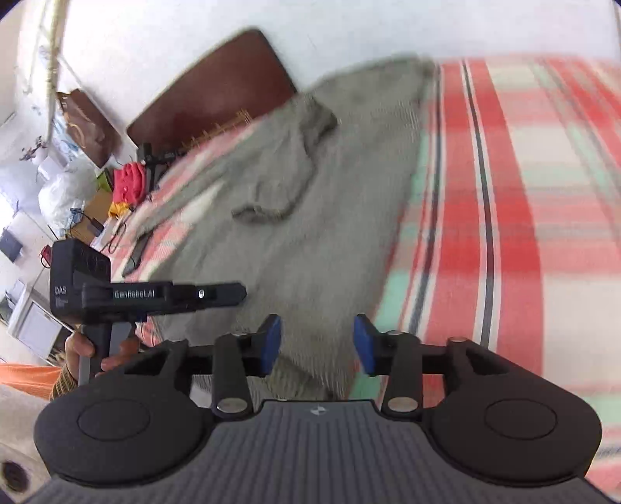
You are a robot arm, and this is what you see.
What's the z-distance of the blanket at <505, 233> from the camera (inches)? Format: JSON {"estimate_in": 8.2}
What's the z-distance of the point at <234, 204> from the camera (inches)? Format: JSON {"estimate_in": 17.8}
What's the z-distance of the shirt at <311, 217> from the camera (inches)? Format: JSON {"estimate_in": 12.8}
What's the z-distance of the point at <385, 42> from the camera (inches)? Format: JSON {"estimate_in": 18.2}
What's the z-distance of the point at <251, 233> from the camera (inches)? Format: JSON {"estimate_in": 14.7}
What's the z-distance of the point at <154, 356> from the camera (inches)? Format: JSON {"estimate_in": 3.0}
